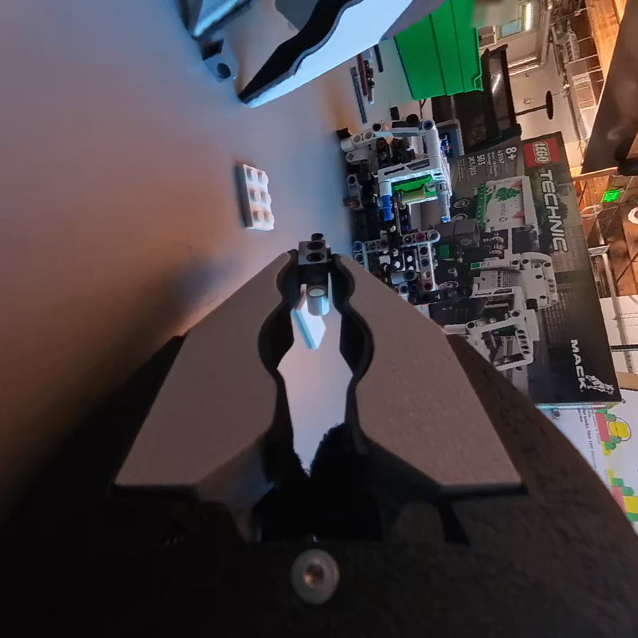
Prompt: ok so the plate seen at (x=255, y=197) and pixel (x=98, y=443), which one is further away from the camera in this shot
[a] the plate seen at (x=255, y=197)
[b] pixel (x=98, y=443)
Response: a

Prompt: Distance of pixel (x=529, y=487) from the lens?
[a] 11.9 centimeters
[b] 6.5 centimeters
[c] 3.5 centimeters
[d] 21.8 centimeters
Response: b

Prompt: How far does the camera sit from pixel (x=262, y=100)?
[a] 74.7 centimeters
[b] 16.0 centimeters
[c] 34.6 centimeters
Response: b

Prompt: What's the depth to pixel (x=591, y=409)?
[a] 52.4 centimeters
[b] 33.8 centimeters
[c] 14.0 centimeters
[d] 21.7 centimeters
Response: a

Prompt: Is pixel (x=268, y=319) located more distant from the camera compared to pixel (x=190, y=163)?
[a] No
[b] Yes
Response: a

Prompt: depth of pixel (x=416, y=190)
[a] 55.0 centimeters
[b] 110.9 centimeters
[c] 27.3 centimeters
Response: c

